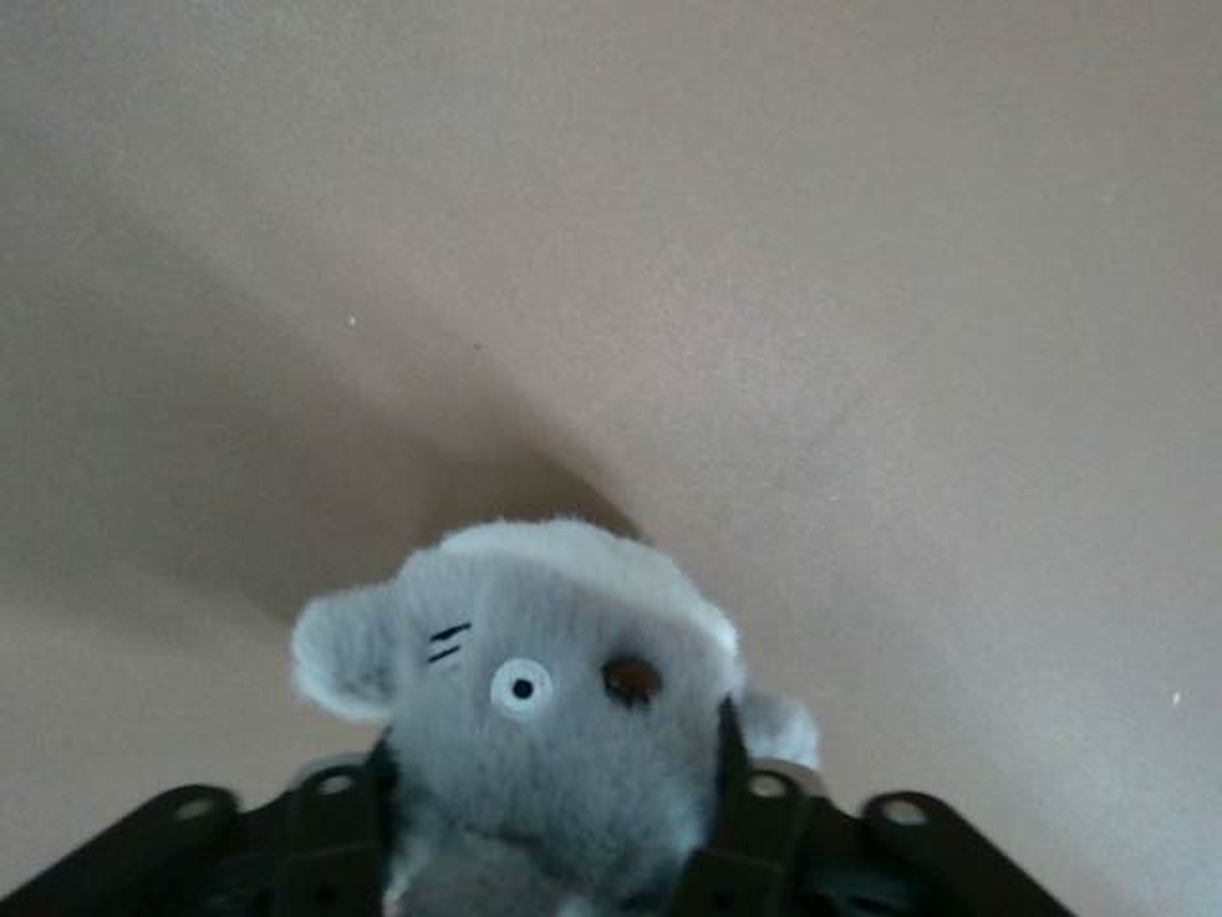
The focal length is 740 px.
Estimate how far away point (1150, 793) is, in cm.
24.6
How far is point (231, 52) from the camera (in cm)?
13.2
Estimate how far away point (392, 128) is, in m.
0.14
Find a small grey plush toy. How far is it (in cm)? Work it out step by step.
Position in the image: (545, 667)
Edges: (397, 793), (736, 643)
Span in pixels = sqrt((736 - 397)^2 + (793 - 643)^2) = 371 px
Actual span: about 6.6 cm
Depth = focal length * actual span / span in pixels = 740 * 6.6 / 371 = 13.2 cm
